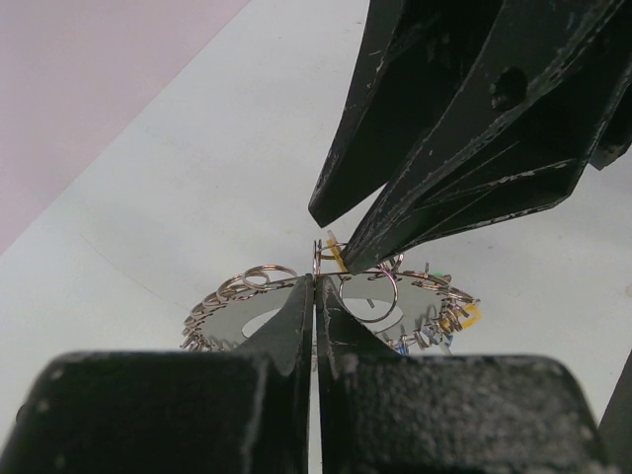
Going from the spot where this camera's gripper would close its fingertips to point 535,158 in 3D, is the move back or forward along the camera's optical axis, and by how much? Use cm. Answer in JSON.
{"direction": "back", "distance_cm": 3.0}

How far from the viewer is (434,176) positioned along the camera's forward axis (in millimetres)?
110

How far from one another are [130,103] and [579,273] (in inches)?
25.49

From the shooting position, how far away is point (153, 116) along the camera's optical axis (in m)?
0.618

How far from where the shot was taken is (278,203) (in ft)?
1.572

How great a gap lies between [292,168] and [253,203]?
0.069 meters

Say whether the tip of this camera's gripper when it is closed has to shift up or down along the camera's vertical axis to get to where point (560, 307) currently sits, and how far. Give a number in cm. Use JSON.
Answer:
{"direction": "down", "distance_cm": 4.4}

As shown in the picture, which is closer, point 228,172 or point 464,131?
point 464,131

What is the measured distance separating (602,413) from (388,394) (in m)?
0.372

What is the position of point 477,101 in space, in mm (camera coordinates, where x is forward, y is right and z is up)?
(92, 38, 33)

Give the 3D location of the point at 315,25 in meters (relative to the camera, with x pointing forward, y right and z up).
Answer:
(0.626, -0.006, 0.351)

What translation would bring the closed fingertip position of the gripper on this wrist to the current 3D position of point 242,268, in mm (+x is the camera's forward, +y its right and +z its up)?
(299, -88, -15)

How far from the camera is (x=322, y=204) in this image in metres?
0.153

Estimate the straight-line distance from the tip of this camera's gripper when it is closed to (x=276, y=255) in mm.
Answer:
300

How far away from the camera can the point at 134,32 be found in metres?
0.567

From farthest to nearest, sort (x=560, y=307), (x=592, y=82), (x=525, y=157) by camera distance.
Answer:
(x=560, y=307), (x=525, y=157), (x=592, y=82)

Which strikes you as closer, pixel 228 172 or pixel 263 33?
pixel 228 172

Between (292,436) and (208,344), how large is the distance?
0.146m

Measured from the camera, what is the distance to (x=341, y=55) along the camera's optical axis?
57.7 centimetres

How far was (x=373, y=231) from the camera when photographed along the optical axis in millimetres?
131

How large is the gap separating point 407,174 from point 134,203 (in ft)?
1.678

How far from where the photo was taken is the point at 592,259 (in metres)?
0.360

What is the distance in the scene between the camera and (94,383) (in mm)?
33

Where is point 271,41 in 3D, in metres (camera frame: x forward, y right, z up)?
(0.635, -0.080, 0.328)

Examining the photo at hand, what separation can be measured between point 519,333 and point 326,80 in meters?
0.419

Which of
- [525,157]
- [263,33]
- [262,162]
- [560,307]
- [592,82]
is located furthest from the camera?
[263,33]
